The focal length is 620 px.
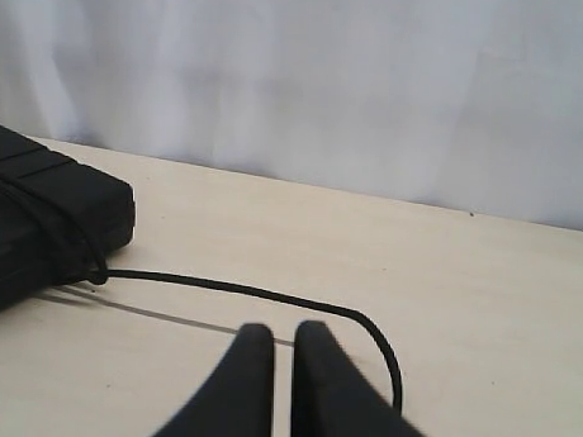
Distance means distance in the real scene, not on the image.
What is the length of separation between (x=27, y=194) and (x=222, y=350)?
0.193 m

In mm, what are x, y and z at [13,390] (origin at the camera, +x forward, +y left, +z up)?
(389, 175, -109)

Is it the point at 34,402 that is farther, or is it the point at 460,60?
the point at 460,60

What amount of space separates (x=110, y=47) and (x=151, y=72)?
0.171 ft

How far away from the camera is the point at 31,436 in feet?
1.181

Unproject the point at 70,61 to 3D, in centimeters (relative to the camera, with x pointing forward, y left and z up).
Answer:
(71.5, 25.5, 18.1)

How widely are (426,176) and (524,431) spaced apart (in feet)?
1.155

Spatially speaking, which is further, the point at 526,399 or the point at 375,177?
the point at 375,177

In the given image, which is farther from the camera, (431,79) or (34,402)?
(431,79)

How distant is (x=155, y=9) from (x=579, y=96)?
0.453 metres

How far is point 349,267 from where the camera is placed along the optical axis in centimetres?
58.2

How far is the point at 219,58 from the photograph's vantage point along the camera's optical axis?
0.690 metres

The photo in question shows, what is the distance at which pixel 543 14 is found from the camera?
2.046 ft

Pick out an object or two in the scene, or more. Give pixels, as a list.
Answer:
- cord (242, 289)

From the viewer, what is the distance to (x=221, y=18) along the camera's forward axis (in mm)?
668

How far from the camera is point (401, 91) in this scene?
0.678m

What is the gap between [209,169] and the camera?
744 millimetres

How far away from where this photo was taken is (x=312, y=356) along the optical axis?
0.328 ft
